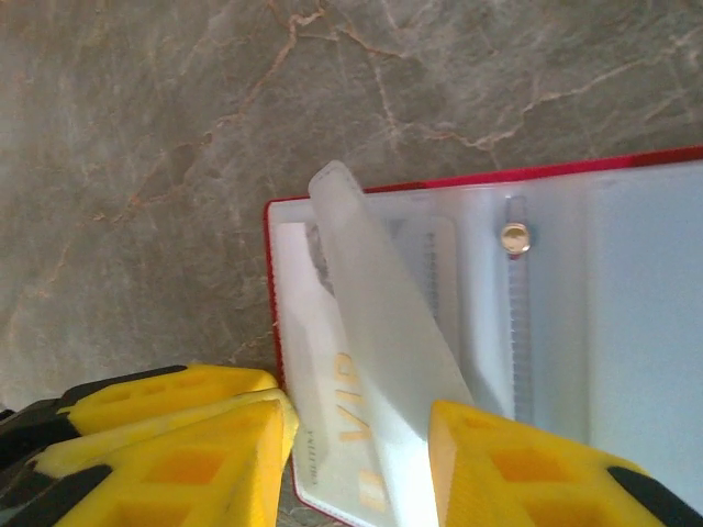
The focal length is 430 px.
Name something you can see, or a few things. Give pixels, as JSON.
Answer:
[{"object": "upturned clear sleeve", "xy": [379, 307]}]

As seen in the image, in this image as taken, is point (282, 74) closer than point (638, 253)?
No

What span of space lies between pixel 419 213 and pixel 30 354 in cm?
36.6

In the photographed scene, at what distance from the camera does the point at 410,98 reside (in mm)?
112

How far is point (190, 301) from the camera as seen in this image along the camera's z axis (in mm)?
185

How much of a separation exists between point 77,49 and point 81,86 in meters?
0.02

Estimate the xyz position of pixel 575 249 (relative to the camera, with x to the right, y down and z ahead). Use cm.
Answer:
(4.3, -0.2, 8.3)

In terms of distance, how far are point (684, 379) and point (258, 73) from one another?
14.4cm

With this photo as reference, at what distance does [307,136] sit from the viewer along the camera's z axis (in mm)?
135

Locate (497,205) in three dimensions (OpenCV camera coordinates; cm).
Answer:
(3.0, -1.2, 9.1)

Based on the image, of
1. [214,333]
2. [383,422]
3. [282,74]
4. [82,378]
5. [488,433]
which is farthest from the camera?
[82,378]

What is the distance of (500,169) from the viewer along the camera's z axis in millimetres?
99

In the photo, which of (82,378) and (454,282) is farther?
(82,378)

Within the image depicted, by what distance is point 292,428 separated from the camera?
0.13m

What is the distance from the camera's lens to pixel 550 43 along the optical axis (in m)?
0.09

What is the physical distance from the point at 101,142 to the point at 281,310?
0.17 m

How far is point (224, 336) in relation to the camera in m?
0.17

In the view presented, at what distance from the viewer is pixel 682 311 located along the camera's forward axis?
0.07m
